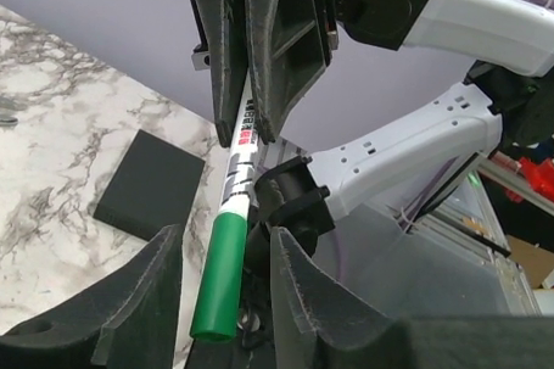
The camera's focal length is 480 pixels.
* **the marker L-R distance from jaws:** 0.2 cm to the left
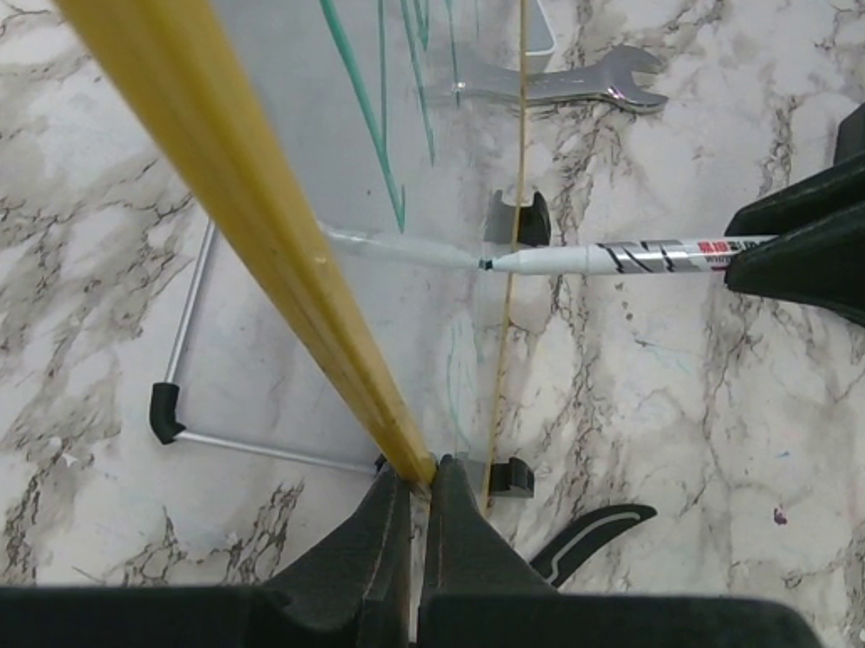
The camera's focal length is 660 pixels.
* **the marker at column 660, row 254 L-R distance from jaws:** 6.8 cm to the right
